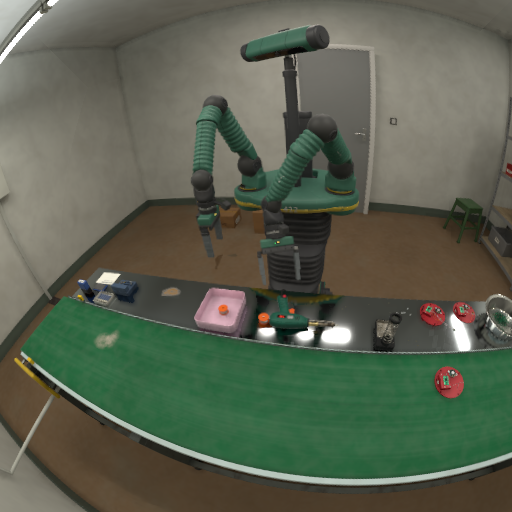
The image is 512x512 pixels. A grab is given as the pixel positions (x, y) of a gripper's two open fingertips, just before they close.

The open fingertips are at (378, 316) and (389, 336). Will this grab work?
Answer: No

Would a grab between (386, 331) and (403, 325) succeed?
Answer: Yes

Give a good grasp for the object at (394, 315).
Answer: [[384, 320], [401, 328]]

